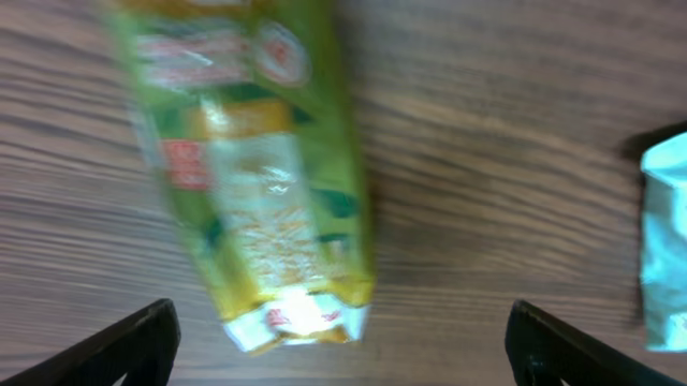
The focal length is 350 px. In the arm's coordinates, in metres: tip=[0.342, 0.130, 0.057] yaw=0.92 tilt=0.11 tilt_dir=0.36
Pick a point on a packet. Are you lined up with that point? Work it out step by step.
Packet: pixel (663, 164)
Where the gripper would land: (326, 201)
Gap right in the picture ~ 0.139 m
Gap up in the picture ~ 0.019 m
Picture right, in the arm's axes = (cos(yaw), sin(yaw)) = (cos(0.92), sin(0.92)) = (0.606, 0.796)
Picture up, in the arm's axes = (-sin(yaw), cos(yaw)) = (-0.796, 0.606)
Move = gap right * picture right + gap up * picture up = 0.139 * (0.606, 0.796) + 0.019 * (-0.796, 0.606) = (0.069, 0.122) m
Target = tip + move = (0.342, 0.130) + (0.069, 0.122) = (0.411, 0.252) m
Distance to move = sqrt(0.069**2 + 0.122**2) = 0.140 m
Lined up (within 0.02 m)? 0.140 >= 0.02, so no
